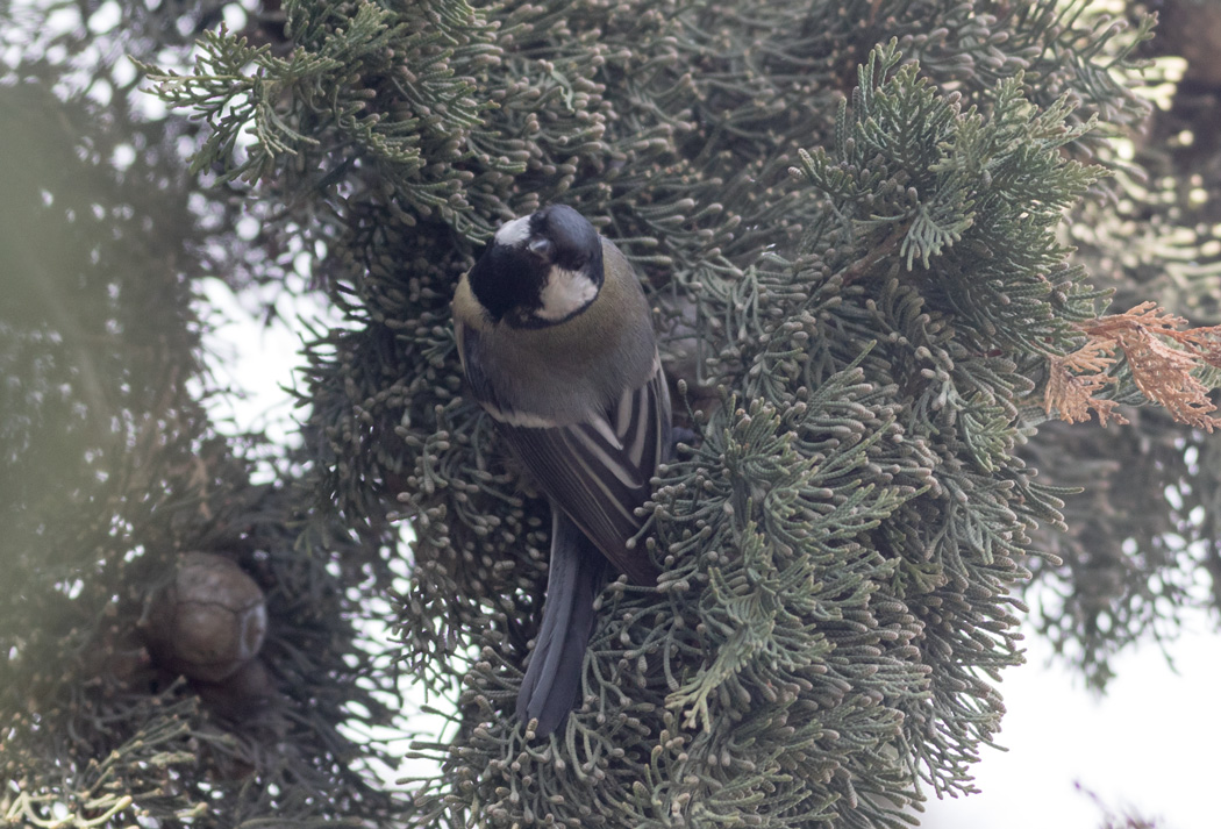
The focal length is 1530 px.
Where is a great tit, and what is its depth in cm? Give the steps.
Pixel: (566, 417)
Opposite edges: (552, 205), (566, 714)
Size in the image = sqrt((566 - 552)^2 + (714 - 205)^2) = 509 px
Physical size ≈ 12.3 cm
Depth = focal length * physical size / size in the image = 1530 * 12.3 / 509 = 37.0 cm
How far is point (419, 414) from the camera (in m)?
0.361
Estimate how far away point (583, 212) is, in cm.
37.3
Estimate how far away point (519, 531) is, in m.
0.352
